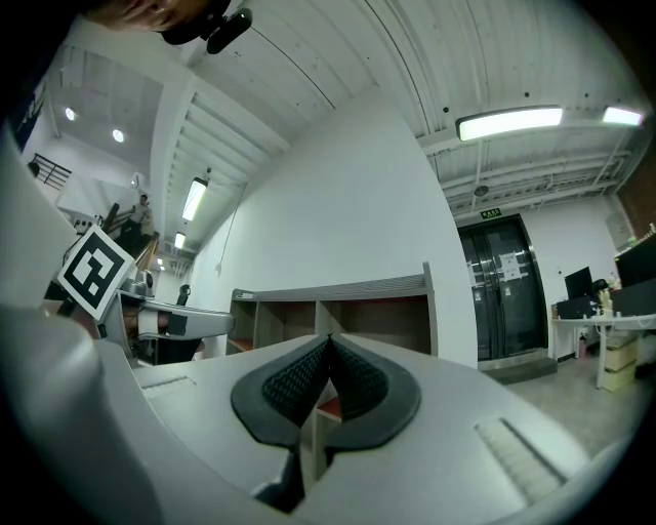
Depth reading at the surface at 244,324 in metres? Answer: 0.731 meters
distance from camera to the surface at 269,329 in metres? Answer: 0.546 meters
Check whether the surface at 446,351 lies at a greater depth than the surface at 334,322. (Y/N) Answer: N
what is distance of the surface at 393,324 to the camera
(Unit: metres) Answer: 0.365 meters
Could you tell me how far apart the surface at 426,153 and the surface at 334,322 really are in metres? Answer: 1.807 meters
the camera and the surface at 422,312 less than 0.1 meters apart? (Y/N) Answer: N
